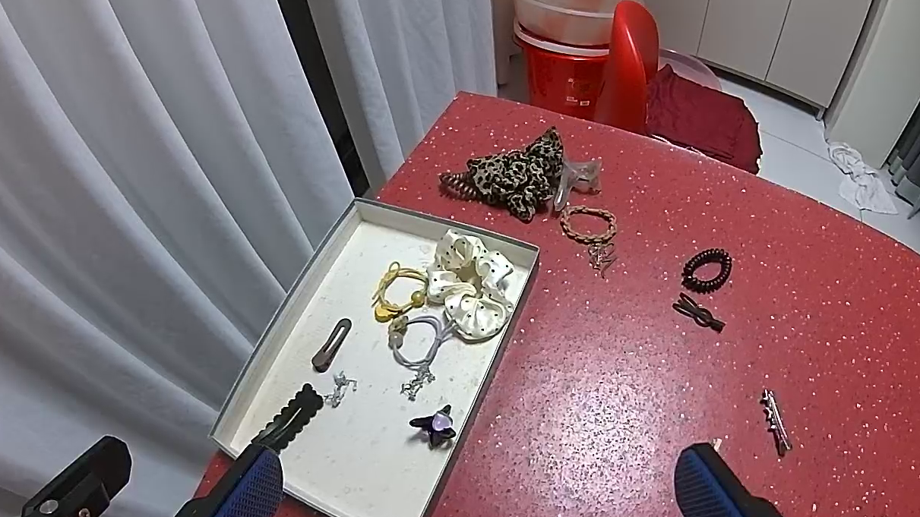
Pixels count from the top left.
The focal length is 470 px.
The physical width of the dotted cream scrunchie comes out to 0.08 meters.
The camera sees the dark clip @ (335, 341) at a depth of 0.42 meters.
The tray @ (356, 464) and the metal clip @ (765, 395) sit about 0.37 meters from each other.
